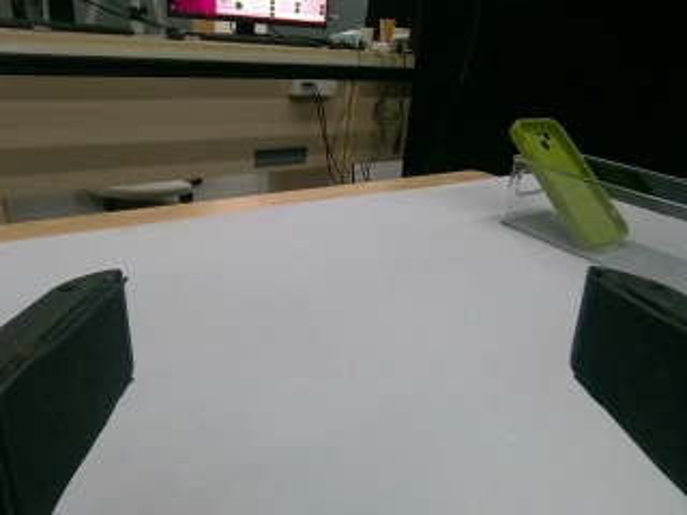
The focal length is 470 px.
In camera coordinates, point column 445, row 368 has a depth of 28 centimeters.
Measured from the camera, the closer of point column 393, row 234 and point column 552, row 481 is point column 552, row 481.
Comparing how far point column 402, row 455 and point column 275, row 254 are from the camera, the farther is point column 275, row 254.
Of point column 312, row 74 and point column 518, row 449, the one in front from the camera's view is point column 518, row 449.
distance from point column 445, row 368 to point column 552, row 481 is roughly 8 centimeters
